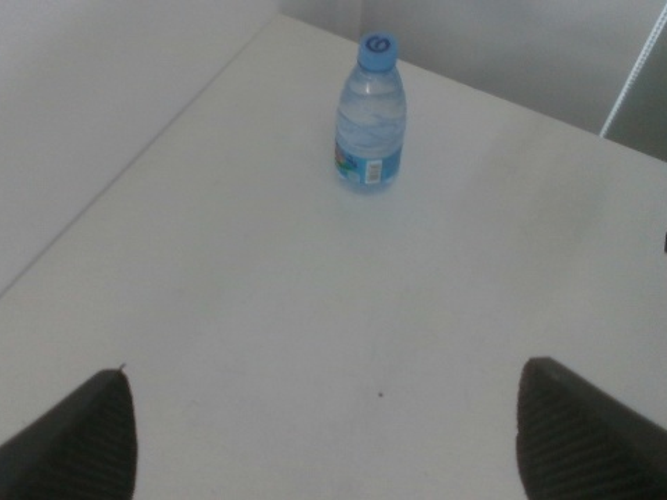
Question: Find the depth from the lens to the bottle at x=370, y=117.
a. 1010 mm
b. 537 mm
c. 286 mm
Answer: b

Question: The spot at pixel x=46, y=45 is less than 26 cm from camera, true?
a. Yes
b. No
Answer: b

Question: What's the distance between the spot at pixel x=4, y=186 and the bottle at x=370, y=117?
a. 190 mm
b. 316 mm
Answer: b

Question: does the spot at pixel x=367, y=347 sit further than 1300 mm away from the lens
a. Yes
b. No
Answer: b

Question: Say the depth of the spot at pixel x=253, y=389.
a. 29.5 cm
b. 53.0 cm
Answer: b

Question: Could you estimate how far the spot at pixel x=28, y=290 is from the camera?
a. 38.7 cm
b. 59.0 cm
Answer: b

